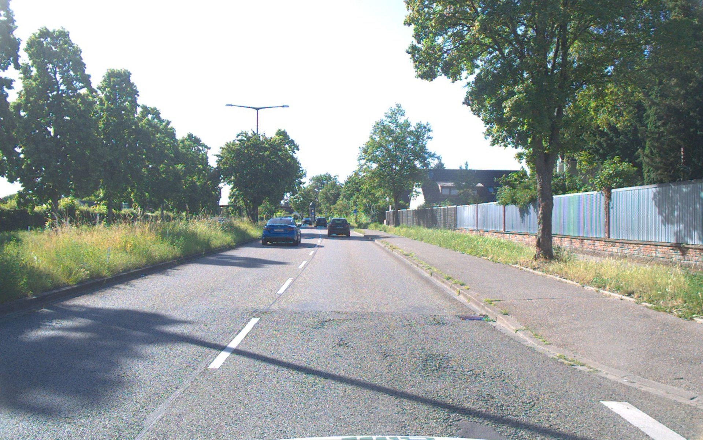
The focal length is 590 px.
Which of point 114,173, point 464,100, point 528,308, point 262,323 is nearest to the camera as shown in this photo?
point 262,323

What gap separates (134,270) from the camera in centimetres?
1470

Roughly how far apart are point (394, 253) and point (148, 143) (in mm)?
38913

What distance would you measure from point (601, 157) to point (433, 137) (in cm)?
3601

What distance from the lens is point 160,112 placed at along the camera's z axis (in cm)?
7125

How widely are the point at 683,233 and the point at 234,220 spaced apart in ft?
85.2

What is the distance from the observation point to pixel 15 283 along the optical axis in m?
9.23

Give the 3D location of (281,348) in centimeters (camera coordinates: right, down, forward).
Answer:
(-91, 149, 702)

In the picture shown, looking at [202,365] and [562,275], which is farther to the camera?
[562,275]

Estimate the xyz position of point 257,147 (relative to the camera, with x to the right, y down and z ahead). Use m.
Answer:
(-8.39, -5.50, 49.58)

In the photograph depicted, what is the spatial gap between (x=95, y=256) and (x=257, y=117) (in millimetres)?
46872

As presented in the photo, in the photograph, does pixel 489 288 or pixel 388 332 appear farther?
pixel 489 288

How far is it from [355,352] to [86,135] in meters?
43.4

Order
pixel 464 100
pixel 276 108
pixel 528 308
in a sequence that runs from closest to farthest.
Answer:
pixel 528 308, pixel 464 100, pixel 276 108

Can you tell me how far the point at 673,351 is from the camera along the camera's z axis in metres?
6.80

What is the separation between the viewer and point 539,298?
10873mm

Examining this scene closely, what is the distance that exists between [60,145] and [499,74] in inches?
1553

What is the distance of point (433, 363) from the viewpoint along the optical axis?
647 cm

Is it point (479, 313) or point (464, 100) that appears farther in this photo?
point (464, 100)

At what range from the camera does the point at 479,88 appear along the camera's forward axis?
14.9 metres

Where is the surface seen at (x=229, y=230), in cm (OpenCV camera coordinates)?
(-721, 74, 3334)

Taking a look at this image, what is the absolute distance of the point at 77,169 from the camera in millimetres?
45069

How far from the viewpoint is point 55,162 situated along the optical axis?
4403 cm
